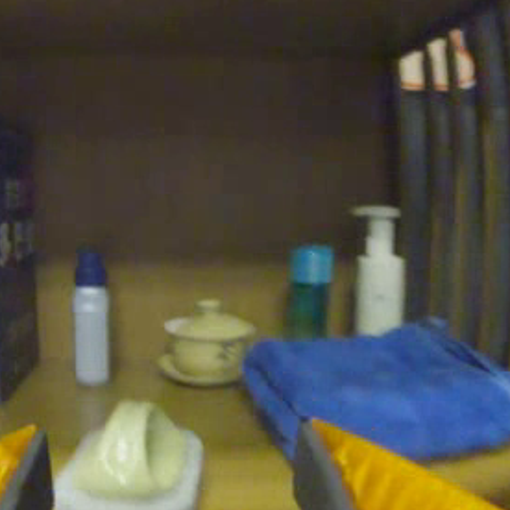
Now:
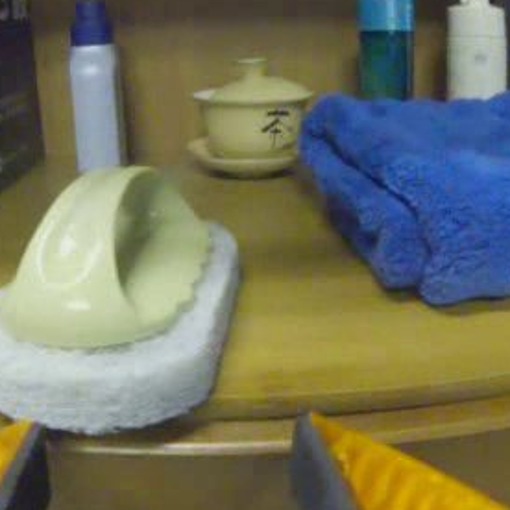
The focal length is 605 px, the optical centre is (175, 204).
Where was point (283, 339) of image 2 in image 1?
[232, 494]
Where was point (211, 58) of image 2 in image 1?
[175, 284]
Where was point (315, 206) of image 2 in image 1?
[250, 410]
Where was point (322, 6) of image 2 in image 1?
[262, 244]
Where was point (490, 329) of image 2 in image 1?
hidden
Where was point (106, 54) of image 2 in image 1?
[100, 294]
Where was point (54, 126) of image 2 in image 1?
[49, 336]
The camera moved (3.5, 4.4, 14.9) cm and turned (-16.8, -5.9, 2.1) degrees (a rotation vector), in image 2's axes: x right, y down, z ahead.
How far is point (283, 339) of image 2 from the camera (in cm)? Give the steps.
In image 1: (232, 494)
Lens distortion: too large to triangulate
Depth ≈ 18.1 cm
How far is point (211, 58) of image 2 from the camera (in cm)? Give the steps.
In image 1: (175, 284)
Lens distortion: too large to triangulate
Depth ≈ 47.1 cm
